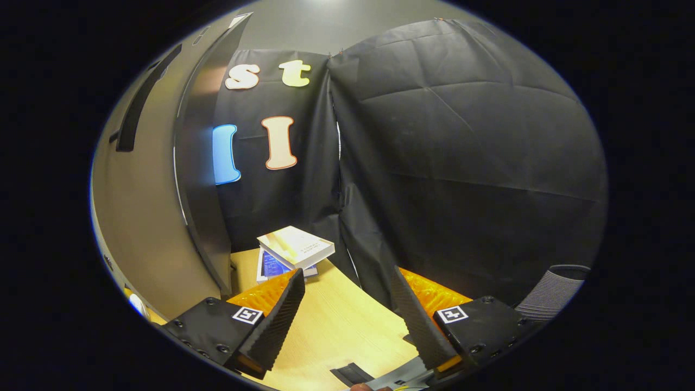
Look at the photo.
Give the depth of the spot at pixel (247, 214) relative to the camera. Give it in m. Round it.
0.70 metres
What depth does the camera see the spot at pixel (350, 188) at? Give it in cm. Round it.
95 centimetres
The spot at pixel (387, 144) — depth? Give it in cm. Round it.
64 centimetres
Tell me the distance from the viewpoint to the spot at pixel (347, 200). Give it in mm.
954 millimetres
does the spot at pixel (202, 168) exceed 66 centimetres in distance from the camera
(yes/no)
No
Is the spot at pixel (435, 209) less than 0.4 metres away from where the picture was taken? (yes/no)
No
